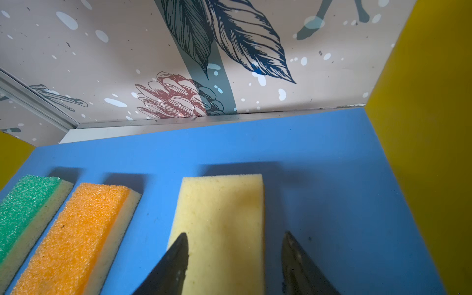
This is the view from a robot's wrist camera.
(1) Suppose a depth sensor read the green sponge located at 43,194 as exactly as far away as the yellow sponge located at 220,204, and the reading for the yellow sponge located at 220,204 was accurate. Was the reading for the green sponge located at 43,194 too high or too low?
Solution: too low
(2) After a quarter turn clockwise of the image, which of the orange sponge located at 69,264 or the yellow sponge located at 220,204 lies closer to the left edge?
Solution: the orange sponge
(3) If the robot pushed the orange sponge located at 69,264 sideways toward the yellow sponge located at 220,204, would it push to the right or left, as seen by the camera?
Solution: right
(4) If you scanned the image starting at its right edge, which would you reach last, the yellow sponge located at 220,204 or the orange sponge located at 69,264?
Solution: the orange sponge
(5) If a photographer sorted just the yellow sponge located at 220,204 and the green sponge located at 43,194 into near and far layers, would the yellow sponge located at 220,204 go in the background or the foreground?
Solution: the foreground
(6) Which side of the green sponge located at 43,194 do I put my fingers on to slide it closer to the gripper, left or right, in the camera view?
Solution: left
